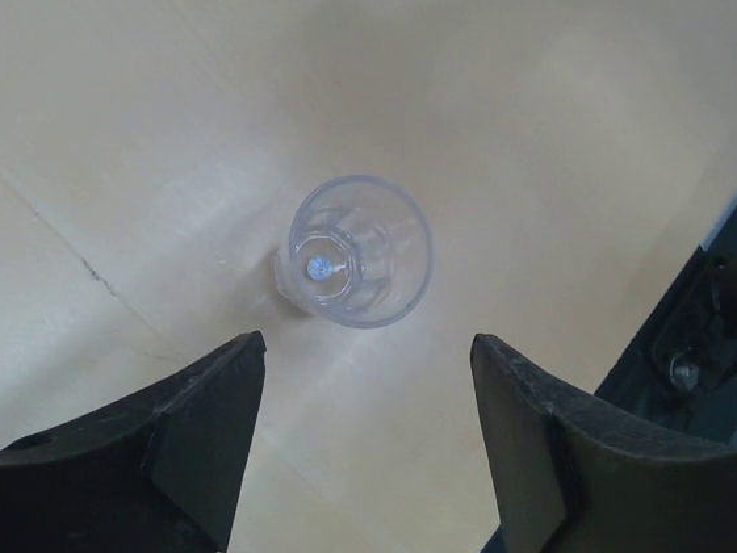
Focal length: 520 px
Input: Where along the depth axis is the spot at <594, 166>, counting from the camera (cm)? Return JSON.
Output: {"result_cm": 37}
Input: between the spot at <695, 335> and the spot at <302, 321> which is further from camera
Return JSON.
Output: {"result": "spot at <695, 335>"}
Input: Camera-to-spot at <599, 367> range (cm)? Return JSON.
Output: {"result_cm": 35}
